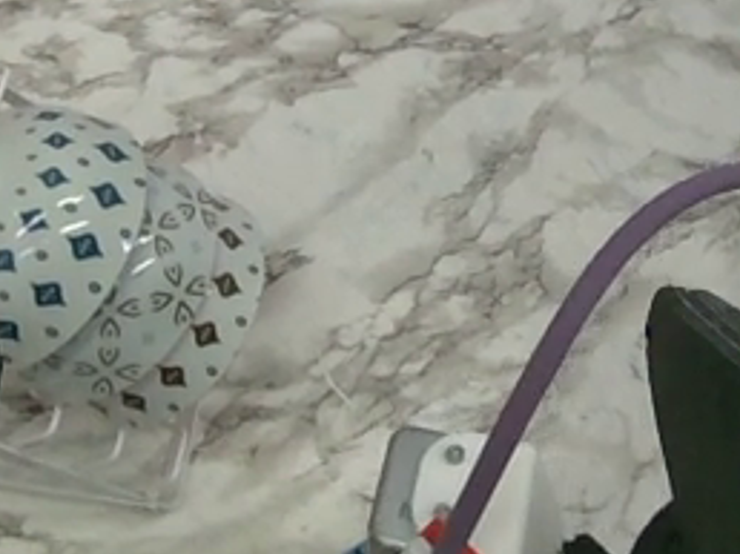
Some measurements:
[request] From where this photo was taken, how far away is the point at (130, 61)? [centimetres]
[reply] 65.7 cm
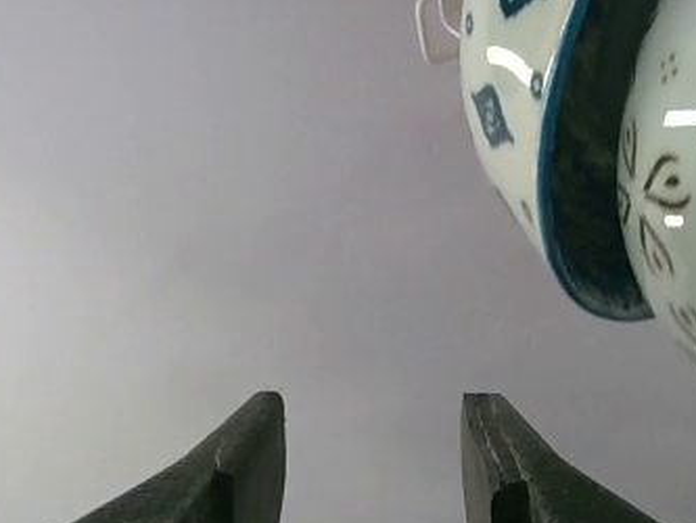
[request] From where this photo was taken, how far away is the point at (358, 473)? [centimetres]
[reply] 67.5 cm
